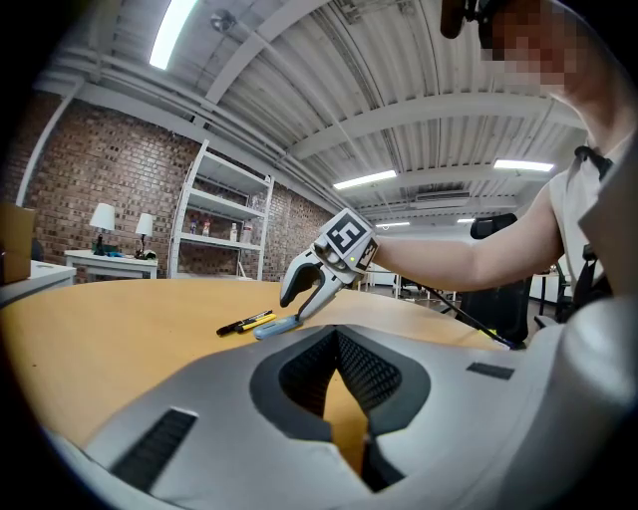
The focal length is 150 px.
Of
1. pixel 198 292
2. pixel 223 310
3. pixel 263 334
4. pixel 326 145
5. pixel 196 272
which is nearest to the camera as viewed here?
pixel 263 334

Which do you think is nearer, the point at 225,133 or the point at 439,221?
the point at 225,133

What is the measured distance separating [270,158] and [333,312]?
8.602 feet

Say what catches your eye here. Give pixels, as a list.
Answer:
- cutter (276, 326)

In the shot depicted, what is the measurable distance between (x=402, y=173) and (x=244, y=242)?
3260mm

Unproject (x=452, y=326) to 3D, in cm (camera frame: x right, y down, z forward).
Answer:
(25.7, 16.1, 24.4)

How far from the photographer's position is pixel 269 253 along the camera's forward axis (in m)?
2.463

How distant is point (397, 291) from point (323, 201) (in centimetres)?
295.7

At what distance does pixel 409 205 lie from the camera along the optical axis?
3926 millimetres

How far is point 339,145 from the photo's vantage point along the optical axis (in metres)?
2.334

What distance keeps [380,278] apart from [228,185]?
5381mm

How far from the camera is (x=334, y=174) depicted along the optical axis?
323.2 centimetres

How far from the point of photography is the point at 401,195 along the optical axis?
3.941 metres

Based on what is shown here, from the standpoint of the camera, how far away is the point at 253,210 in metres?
1.624

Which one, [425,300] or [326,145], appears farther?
[425,300]

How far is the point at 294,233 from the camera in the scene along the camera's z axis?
9.659ft

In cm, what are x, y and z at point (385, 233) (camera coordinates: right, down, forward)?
(202.0, -59.0, 526.5)

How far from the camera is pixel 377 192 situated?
383.1cm
